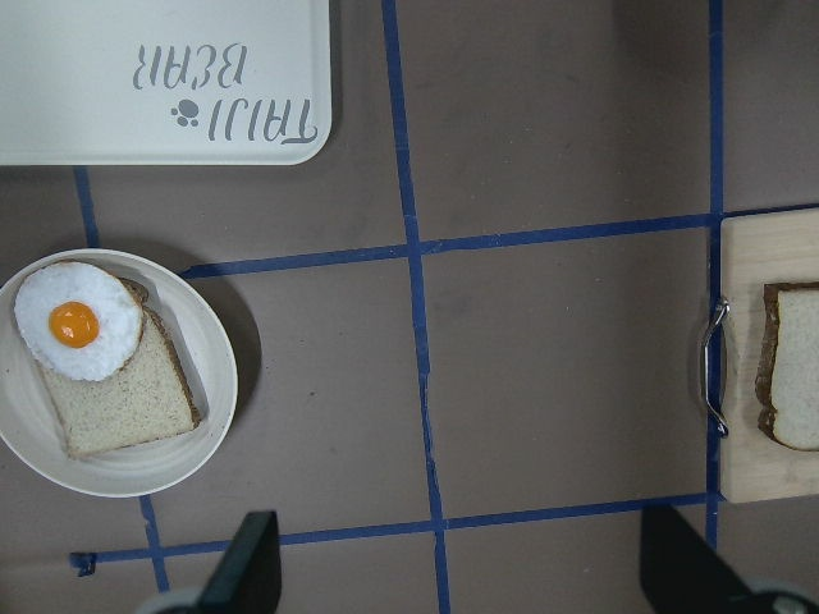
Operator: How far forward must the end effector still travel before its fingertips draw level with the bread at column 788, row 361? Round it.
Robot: 0.30 m from the fingertips.
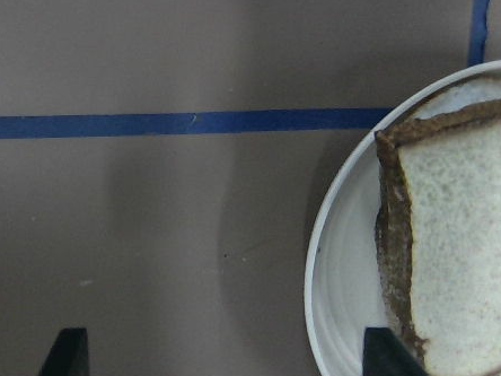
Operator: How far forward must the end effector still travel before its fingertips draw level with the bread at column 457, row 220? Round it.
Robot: 0.05 m from the fingertips.
